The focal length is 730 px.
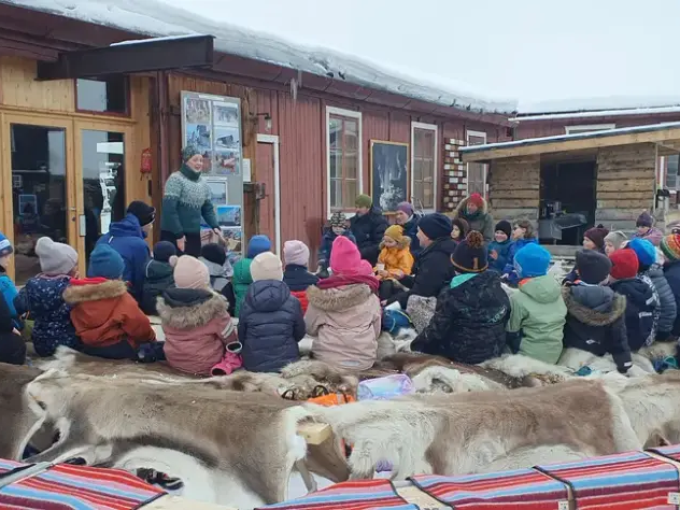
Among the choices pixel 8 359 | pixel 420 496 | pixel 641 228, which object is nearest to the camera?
pixel 420 496

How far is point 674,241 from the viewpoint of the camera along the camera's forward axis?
5.18 meters

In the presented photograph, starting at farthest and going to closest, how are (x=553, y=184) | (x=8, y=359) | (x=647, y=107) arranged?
1. (x=647, y=107)
2. (x=553, y=184)
3. (x=8, y=359)

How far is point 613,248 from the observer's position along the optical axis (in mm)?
6140

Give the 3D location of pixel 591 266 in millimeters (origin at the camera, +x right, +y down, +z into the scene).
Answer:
(1446, 65, 4327)

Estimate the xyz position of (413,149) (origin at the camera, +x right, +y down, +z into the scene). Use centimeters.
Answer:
(127, -185, 1281)

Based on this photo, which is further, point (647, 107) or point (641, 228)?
point (647, 107)

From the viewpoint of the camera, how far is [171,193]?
21.4 feet

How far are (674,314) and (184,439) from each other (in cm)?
354

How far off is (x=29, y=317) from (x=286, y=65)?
5.07 metres

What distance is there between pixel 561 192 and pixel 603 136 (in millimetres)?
4054

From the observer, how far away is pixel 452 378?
12.2 ft

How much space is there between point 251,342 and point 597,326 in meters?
1.97

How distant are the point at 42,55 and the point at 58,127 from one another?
2.32 ft

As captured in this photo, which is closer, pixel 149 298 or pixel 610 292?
pixel 610 292

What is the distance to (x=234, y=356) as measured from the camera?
398 centimetres

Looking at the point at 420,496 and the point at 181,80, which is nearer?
the point at 420,496

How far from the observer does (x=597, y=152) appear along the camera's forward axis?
11618mm

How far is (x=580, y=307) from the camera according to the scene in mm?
4282

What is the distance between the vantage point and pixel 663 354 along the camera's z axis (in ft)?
16.1

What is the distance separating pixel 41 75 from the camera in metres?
6.65

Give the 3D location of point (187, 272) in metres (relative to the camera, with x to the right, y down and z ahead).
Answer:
(-0.82, 0.10, 3.87)

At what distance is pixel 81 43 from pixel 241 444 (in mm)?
5270
